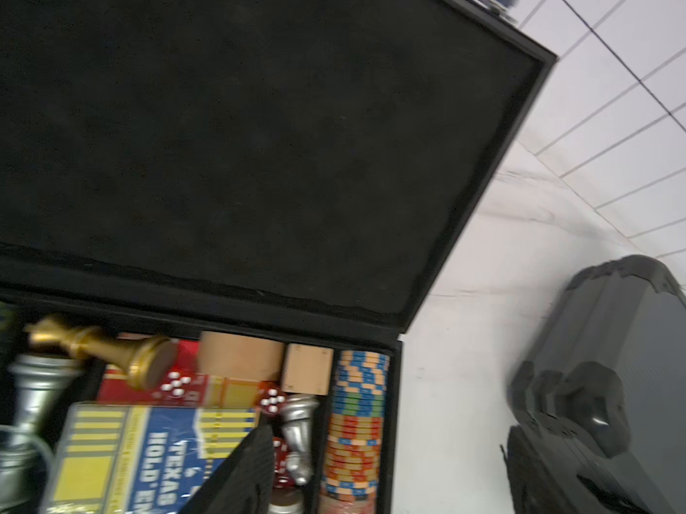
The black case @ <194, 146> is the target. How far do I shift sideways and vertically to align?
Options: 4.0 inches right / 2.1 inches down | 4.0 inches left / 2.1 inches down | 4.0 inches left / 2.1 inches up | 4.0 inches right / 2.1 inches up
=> 4.0 inches left / 2.1 inches up
